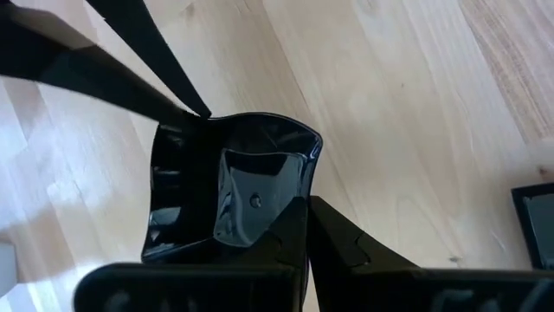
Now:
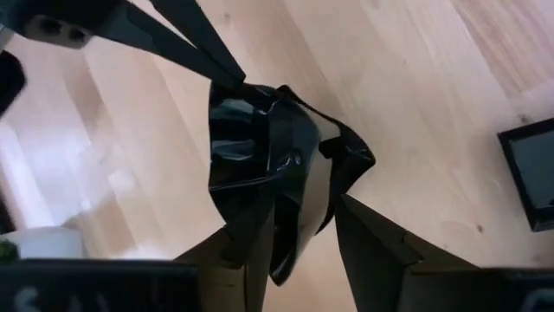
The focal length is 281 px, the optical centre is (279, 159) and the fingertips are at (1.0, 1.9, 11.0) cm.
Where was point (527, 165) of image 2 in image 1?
[543, 230]
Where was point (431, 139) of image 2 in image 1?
[427, 184]
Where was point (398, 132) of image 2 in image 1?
[388, 170]
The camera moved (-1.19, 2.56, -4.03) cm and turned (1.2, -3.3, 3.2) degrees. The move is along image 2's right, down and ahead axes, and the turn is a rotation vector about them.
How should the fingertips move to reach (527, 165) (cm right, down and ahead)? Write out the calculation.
In image 1: (543, 230)
Lens distortion: small
Corrected for the turn = (543, 230) rotated by (-1.2, 3.3, -3.2) degrees = (581, 224)
Parallax in y = 224 - 165 = 59 px
Pixels from centre = 224 - 159 = 65 px
Depth = (focal length * move down - pixels from centre * move ahead) / parallax = (281 * 2.56 - 65 * (-4.03)) / 59 = (719.36 - (-261.95)) / 59 = 981.31 / 59 = 16.6 cm
Right of the camera ~ 14.9 cm
Down from the camera ~ 0.4 cm
Offset = (right, down, depth) - fingertips = (14.9, 0.4, 16.6) - (1.0, 1.9, 11.0) = (13.9, -1.5, 5.6) cm
Between the fingers? no
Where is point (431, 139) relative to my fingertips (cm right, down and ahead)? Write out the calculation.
In image 1: (427, 184)
Lens distortion: small
Corrected for the turn = (427, 184) rotated by (-1.2, 3.3, -3.2) degrees = (450, 182)
Parallax in y = 182 - 139 = 43 px
Pixels from centre = 182 - 159 = 23 px
Depth = (focal length * move down - pixels from centre * move ahead) / parallax = (281 * 2.56 - 23 * (-4.03)) / 43 = (719.36 - (-92.69)) / 43 = 812.05 / 43 = 18.9 cm
Right of the camera = (x - centre x) * depth / focal length = (431 - 279) * 18.9 / 281 = 10.2 cm
Down from the camera = (y - centre y) * depth / focal length = (139 - 159) * 18.9 / 281 = -1.3 cm
Offset = (right, down, depth) - fingertips = (10.2, -1.3, 18.9) - (1.0, 1.9, 11.0) = (9.2, -3.2, 7.9) cm
Between the fingers? no
